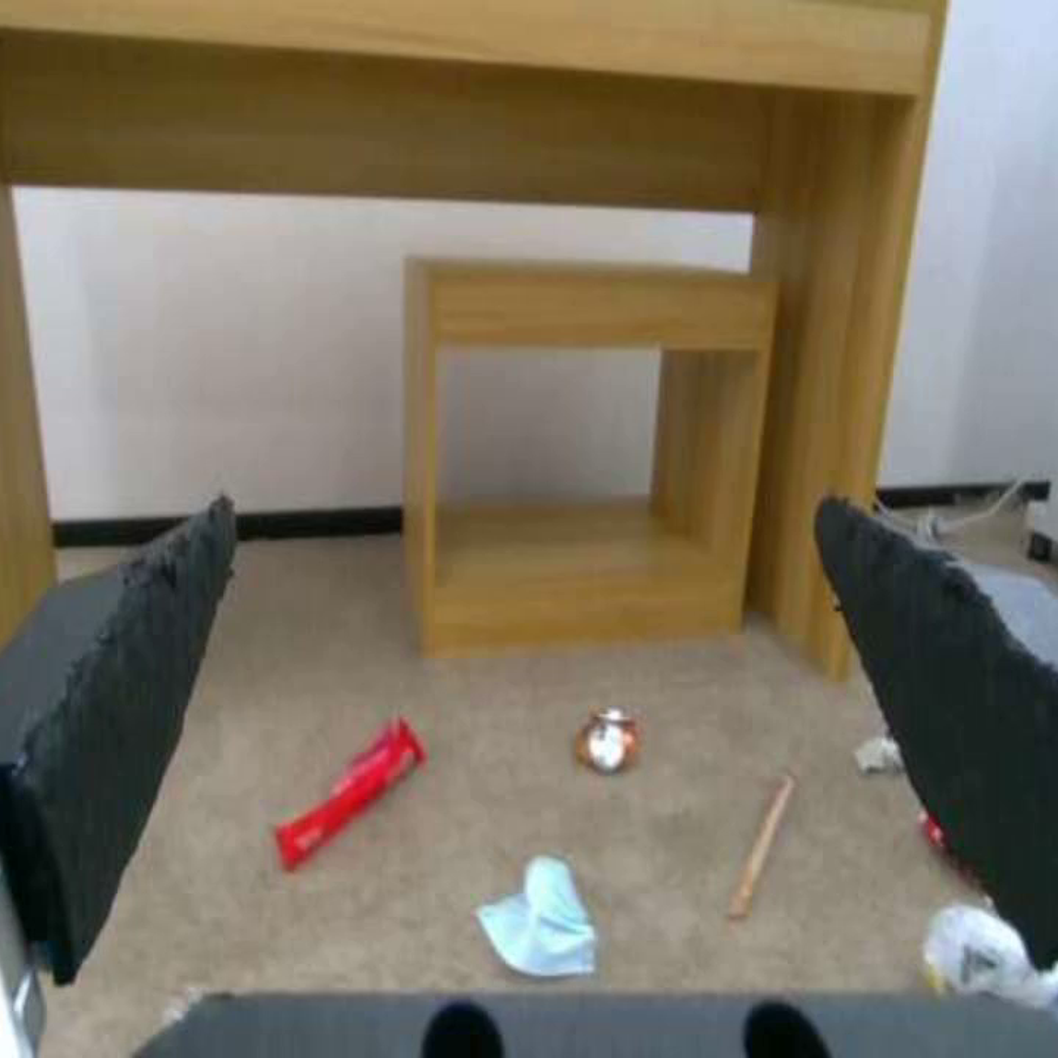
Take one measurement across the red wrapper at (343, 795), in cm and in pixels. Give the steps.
Real size ≈ 21.2 cm
Edges: (280, 848), (415, 735)
Size in the image = √((415 - 280)² + (848 - 735)²) = 176 px
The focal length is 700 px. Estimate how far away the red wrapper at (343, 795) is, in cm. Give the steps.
Depth = focal length · real size / size in the image = 700 · 21.2 / 176 = 84.3 cm
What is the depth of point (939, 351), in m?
1.802
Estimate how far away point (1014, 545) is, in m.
1.671
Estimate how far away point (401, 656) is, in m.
1.185
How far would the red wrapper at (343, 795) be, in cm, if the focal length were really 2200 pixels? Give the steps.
Depth = focal length · real size / size in the image = 2200 · 21.2 / 176 = 265.0 cm
